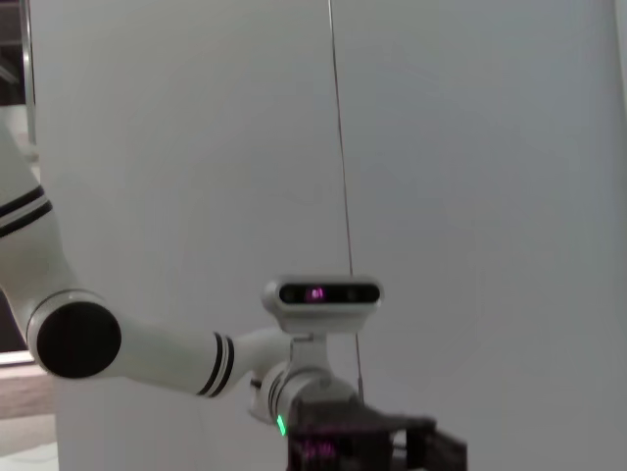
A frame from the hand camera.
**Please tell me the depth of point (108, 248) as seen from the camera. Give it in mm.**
690mm

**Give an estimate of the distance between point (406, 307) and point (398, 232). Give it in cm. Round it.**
9cm

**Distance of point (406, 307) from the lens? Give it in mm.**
739mm

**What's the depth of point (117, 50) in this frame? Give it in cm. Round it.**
69cm

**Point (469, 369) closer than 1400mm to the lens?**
Yes

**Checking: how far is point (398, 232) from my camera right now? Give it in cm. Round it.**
74cm

